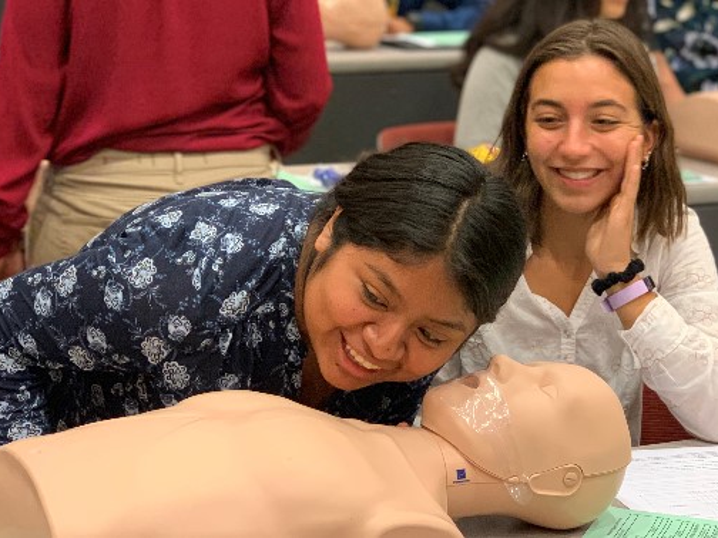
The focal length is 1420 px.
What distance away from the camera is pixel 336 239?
1553mm

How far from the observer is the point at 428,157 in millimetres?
1556

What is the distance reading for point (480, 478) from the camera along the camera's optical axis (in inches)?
57.1

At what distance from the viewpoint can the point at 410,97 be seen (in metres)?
4.31

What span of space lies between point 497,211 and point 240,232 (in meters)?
0.32

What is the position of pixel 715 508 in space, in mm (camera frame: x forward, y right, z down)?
(1616, 408, 274)

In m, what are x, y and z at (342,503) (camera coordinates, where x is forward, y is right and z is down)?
(1.27, -0.01, 0.21)

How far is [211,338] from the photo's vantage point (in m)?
1.67

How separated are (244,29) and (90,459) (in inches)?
53.0

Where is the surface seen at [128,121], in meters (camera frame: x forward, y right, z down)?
(2.40, -0.39, -0.25)

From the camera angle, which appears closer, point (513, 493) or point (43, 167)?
point (513, 493)

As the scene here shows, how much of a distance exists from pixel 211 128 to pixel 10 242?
410mm

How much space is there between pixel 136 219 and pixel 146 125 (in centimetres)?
71

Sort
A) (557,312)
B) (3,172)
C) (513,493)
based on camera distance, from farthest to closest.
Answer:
1. (3,172)
2. (557,312)
3. (513,493)

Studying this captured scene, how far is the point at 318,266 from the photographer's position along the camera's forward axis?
158 centimetres

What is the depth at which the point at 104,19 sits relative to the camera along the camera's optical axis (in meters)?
2.35

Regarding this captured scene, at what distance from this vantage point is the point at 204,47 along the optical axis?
2.41 meters

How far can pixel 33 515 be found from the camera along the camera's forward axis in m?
1.21

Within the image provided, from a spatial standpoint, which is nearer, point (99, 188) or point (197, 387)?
point (197, 387)

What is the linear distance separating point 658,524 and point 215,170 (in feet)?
3.91

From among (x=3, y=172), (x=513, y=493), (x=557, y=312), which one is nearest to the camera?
(x=513, y=493)

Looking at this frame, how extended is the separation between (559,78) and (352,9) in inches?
89.7

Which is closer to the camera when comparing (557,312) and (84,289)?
(84,289)
